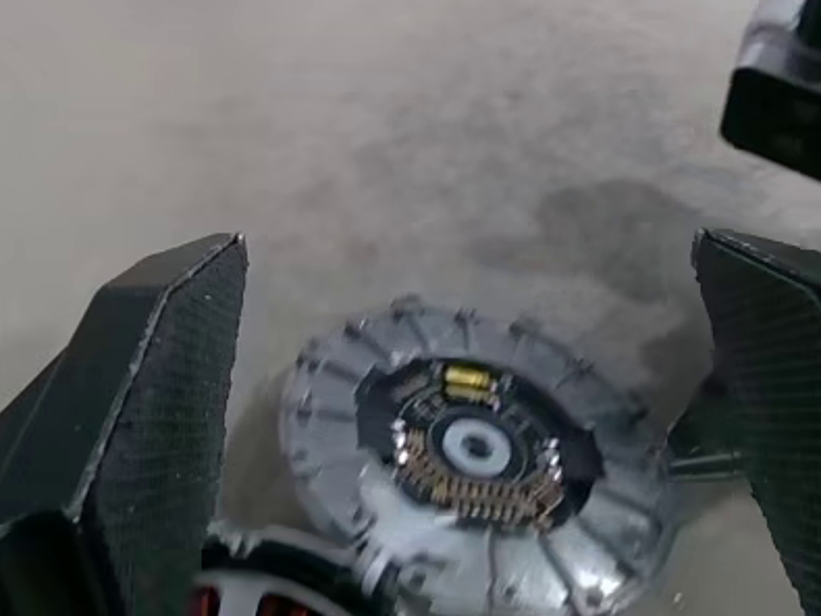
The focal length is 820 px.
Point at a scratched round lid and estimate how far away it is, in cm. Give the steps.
Position in the image: (491, 475)
Opposite edges: (282, 427), (671, 506)
Apparent span = sqrt((671 - 282)**2 + (506 - 427)**2) = 397 px
True span ~ 8.3 cm
Depth = focal length * true span / apparent span = 820 * 8.3 / 397 = 17.1 cm
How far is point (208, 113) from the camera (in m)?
0.271
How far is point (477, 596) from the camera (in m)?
0.149
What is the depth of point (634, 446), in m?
0.181
